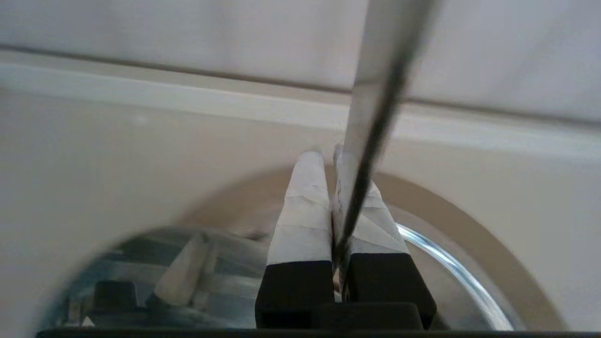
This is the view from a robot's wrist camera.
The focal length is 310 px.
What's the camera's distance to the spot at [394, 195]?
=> 22.8 cm.
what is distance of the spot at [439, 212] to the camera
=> About 22.5 cm.
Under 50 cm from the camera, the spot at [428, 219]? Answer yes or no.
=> yes
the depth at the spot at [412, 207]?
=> It's about 22.3 cm away.
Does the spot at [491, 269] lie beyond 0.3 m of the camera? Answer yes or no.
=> no
